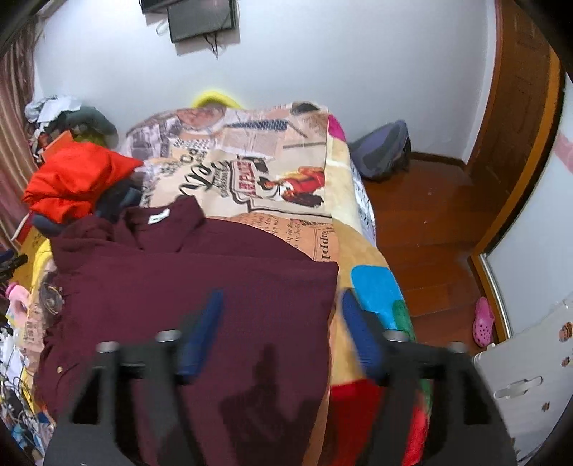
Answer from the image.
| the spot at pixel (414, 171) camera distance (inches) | 54.0 |
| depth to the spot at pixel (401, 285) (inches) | 32.9 |
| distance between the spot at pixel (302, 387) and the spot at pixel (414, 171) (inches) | 66.2 |
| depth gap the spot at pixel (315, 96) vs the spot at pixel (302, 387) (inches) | 40.9 |
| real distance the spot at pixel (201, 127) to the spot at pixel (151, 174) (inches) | 10.4 |
